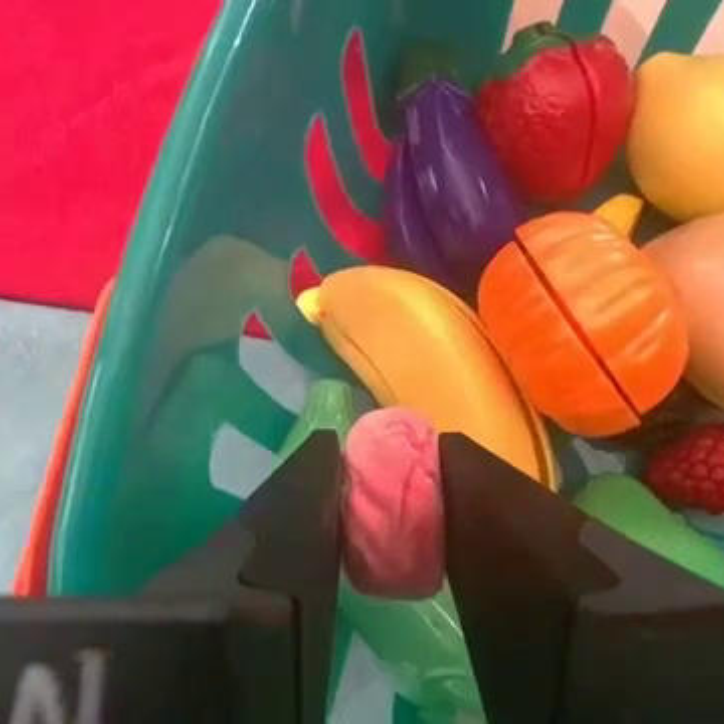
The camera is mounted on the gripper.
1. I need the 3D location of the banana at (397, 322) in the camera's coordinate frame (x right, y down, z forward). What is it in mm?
16, -9, 166
